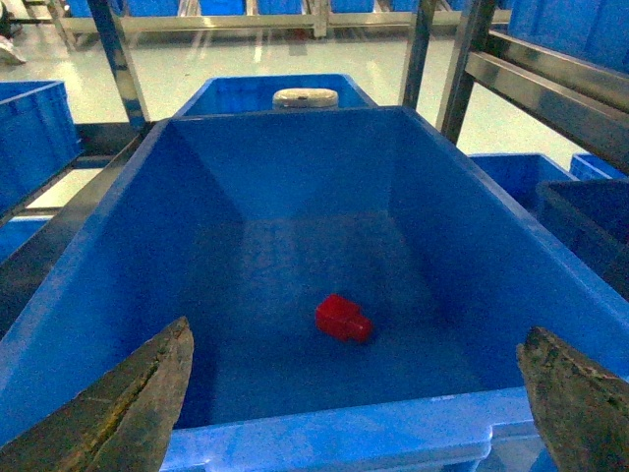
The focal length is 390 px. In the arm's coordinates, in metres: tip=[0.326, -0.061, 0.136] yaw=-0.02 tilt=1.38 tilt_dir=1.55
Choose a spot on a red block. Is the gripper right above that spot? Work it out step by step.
Red block: at (343, 319)
Spot straight below the gripper: (343, 459)
Gap right in the image ≈ 0.012 m
Gap up in the image ≈ 0.198 m
Image right, in the arm's axes = (cos(yaw), sin(yaw)) = (cos(-0.02), sin(-0.02)) = (1.000, -0.020)
Image up, in the arm's axes = (-sin(yaw), cos(yaw)) = (0.020, 1.000)
Move = gap right * image right + gap up * image up = 0.012 * (1.000, -0.020) + 0.198 * (0.020, 1.000) = (0.016, 0.198) m
Goal = tip + move = (0.326, -0.061) + (0.016, 0.198) = (0.342, 0.137) m
Distance to move = sqrt(0.016^2 + 0.198^2) = 0.199 m
Lined up (within 0.02 m)? 0.199 >= 0.02, so no
